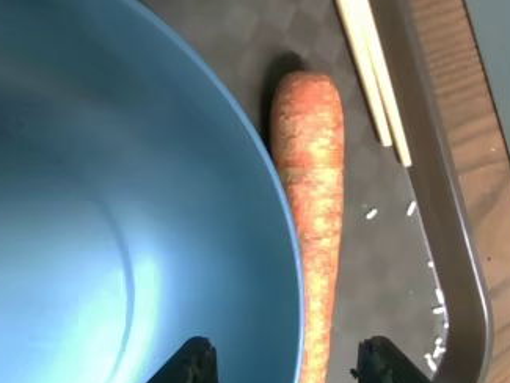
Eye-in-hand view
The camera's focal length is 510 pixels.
(1) The bowl near (x=36, y=226) is on the left or the right of the end effector?
Solution: left
(2) Homework: given the wrist camera view, must the robot's hand move up or down to point directly at the black tray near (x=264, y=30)?
Solution: up
(3) Suppose you drive the end effector forward by 3 cm. Would you still come up short of the bowl near (x=36, y=226)?
Solution: Yes.
(4) how far do I still have to push forward to be even with the black tray
Answer in cm. Roughly is fine. Leave out the unit.
Solution: 14
